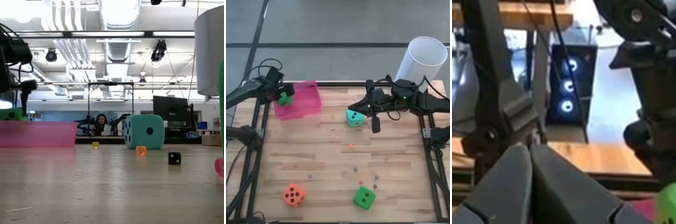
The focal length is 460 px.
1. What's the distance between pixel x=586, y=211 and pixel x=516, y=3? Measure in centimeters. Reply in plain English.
Roughly 164 cm.
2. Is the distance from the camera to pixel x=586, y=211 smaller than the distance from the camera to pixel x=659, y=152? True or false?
true
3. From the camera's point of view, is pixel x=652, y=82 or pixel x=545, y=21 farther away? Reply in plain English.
Pixel x=545, y=21 is farther.
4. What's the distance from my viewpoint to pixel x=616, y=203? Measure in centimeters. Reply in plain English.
It's 8 cm away.
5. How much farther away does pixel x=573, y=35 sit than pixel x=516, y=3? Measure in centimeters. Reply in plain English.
Roughly 80 cm.
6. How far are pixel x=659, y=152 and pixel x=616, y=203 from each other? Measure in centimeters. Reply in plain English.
Roughly 46 cm in a straight line.
